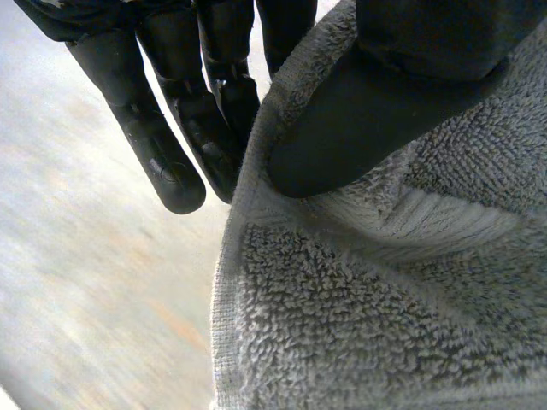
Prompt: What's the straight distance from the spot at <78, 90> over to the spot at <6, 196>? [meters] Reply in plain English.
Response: Measured in 3D, the distance from the spot at <78, 90> to the spot at <6, 196> is 0.246 metres.

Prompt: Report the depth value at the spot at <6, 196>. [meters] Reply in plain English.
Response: Along the camera's viewing axis, the spot at <6, 196> is 0.607 metres out.

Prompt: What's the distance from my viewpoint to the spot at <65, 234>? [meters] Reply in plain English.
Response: The distance from the camera to the spot at <65, 234> is 0.564 metres.

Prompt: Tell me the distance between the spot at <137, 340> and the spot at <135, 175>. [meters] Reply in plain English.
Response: A straight line from the spot at <137, 340> to the spot at <135, 175> would be 0.273 metres long.

